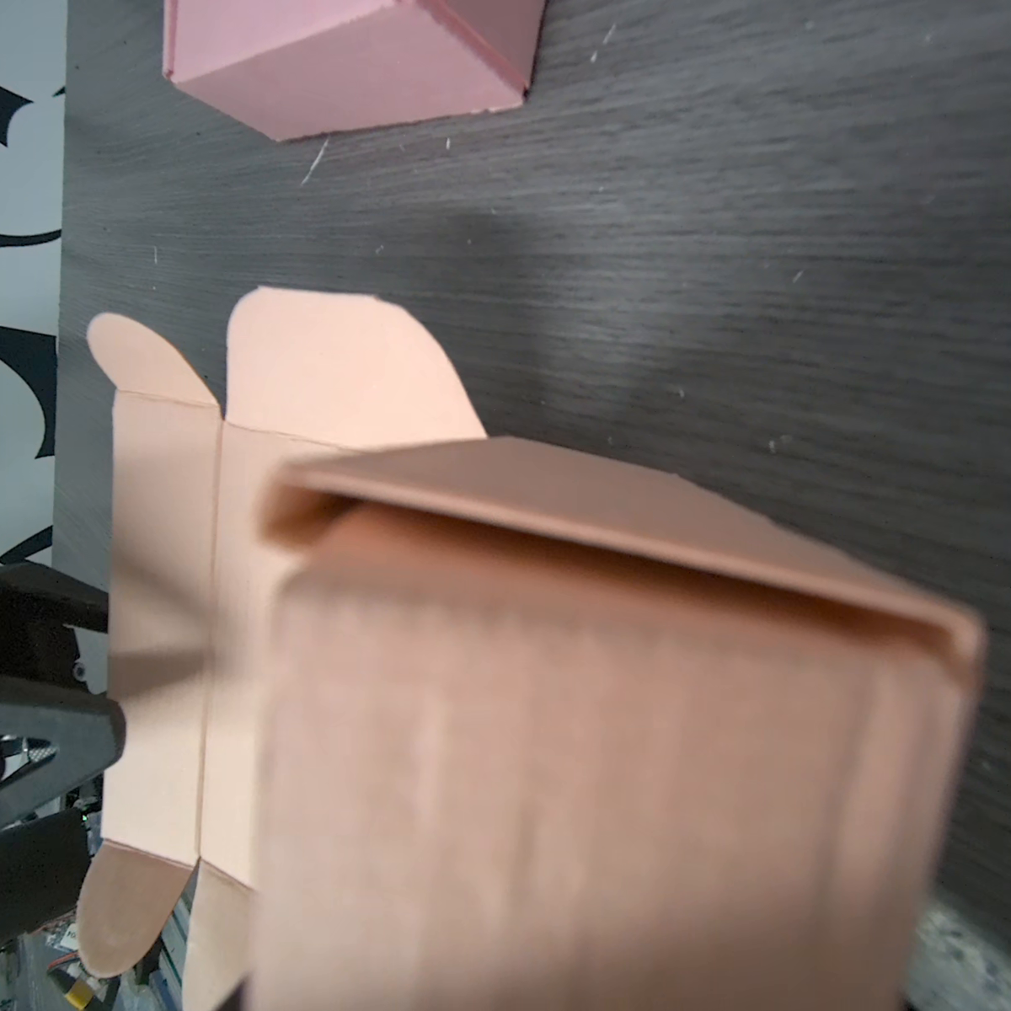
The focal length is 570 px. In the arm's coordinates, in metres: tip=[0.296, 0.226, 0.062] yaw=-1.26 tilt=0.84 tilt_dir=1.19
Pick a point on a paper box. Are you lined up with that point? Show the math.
Paper box: pixel (725, 798)
Where the gripper would land, going straight down: (690, 748)
Error right in the picture ~ 0.042 m
Error up in the picture ~ 0.026 m (measured parallel to the ground, though from here the point appears below the landing spot)
Picture right, in the arm's axes = (cos(yaw), sin(yaw)) = (cos(-1.26), sin(-1.26)) = (0.306, -0.952)
Picture up, in the arm's axes = (-sin(yaw), cos(yaw)) = (0.952, 0.306)
Move = error right * picture right + error up * picture up = 0.042 * (0.306, -0.952) + 0.026 * (0.952, 0.306) = (0.038, -0.032) m
Goal = tip + move = (0.296, 0.226) + (0.038, -0.032) = (0.334, 0.194) m
Distance to move = sqrt(0.038**2 + (-0.032)**2) = 0.050 m
Lined up (within 0.02 m)? 0.050 >= 0.02, so no
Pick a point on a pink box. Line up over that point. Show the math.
Pink box: pixel (304, 68)
Where the gripper would land, going straight down: (690, 748)
Error right in the picture ~ -0.104 m
Error up in the picture ~ 0.177 m
Picture right, in the arm's axes = (cos(yaw), sin(yaw)) = (cos(-1.26), sin(-1.26)) = (0.306, -0.952)
Picture up, in the arm's axes = (-sin(yaw), cos(yaw)) = (0.952, 0.306)
Move = error right * picture right + error up * picture up = -0.104 * (0.306, -0.952) + 0.177 * (0.952, 0.306) = (0.137, 0.153) m
Goal = tip + move = (0.296, 0.226) + (0.137, 0.153) = (0.433, 0.379) m
Distance to move = sqrt(0.137**2 + 0.153**2) = 0.205 m
Lined up before moving (within 0.02 m)? 0.205 >= 0.02, so no
